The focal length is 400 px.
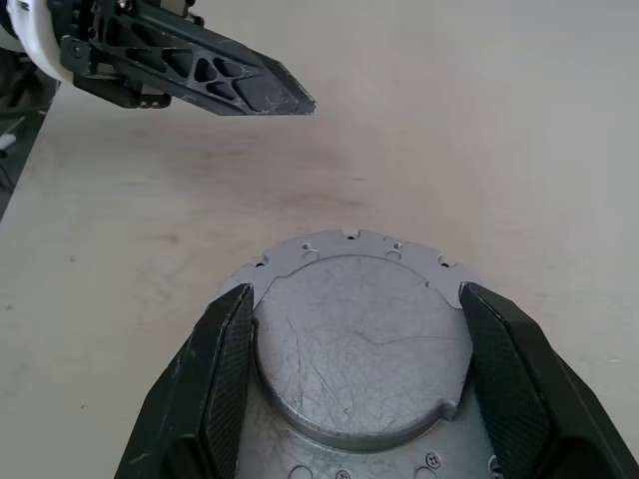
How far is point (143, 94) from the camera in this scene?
0.17m

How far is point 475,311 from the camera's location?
95 millimetres

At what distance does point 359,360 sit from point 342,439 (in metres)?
0.02

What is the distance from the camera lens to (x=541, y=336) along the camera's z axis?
0.259 feet

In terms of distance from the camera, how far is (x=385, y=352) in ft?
0.30

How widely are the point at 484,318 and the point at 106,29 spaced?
6.38 inches

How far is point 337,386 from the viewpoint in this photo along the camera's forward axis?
0.285ft

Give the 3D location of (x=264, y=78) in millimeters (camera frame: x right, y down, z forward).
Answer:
(-19, -59, 145)

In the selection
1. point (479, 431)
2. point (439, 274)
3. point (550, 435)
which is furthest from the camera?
point (439, 274)

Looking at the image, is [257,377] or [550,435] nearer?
[550,435]

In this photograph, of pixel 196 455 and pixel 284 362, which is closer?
pixel 196 455

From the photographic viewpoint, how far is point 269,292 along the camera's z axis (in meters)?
0.11

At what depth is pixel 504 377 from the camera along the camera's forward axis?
7.7cm

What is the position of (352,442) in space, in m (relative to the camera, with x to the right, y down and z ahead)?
(0.008, 0.042, 0.080)

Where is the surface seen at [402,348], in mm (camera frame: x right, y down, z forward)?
(21, 26, 92)

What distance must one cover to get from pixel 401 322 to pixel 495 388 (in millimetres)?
25

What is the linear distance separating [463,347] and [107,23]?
163 mm

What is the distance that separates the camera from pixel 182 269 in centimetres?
16.4

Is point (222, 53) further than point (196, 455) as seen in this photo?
Yes

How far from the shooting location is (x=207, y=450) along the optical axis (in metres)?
0.06

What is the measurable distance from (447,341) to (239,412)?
5.1 centimetres

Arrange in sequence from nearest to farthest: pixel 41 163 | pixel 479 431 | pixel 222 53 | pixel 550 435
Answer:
pixel 550 435 < pixel 479 431 < pixel 222 53 < pixel 41 163
